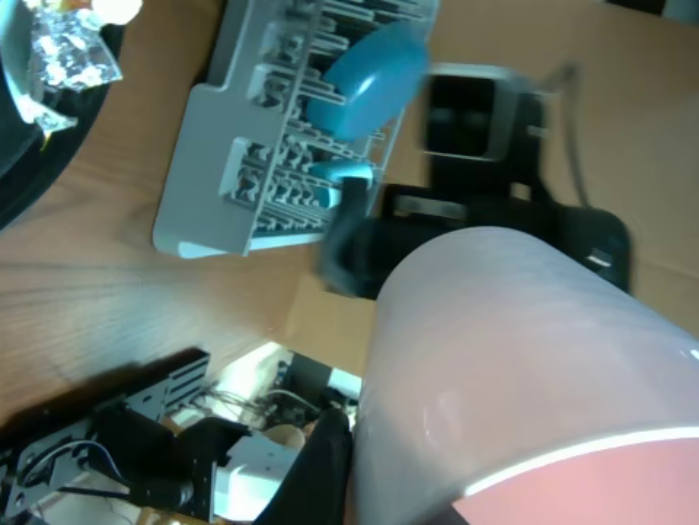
> How far off is point (69, 381) from whoever took this picture? Roughly is fine.
17 inches
> Point (155, 271) or point (434, 111): which one is nearer the camera?
point (434, 111)
> How do point (353, 286) and point (409, 388) compare, which is closer to the camera?
point (409, 388)
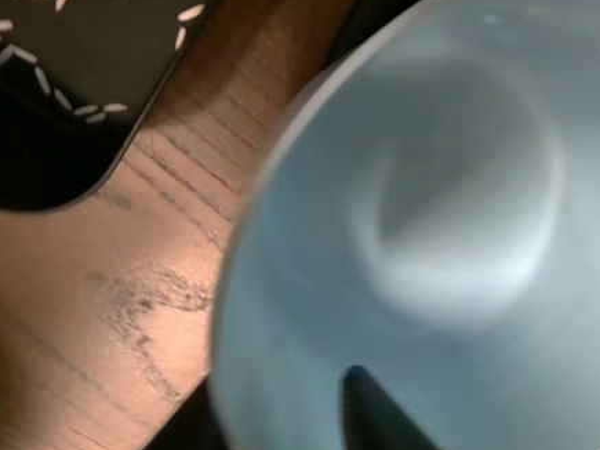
> How far off is point (400, 6) from whoever took this picture? Roughly is fine.
5 inches
> Point (356, 276) or point (447, 4): which one is nearer the camera?
point (447, 4)
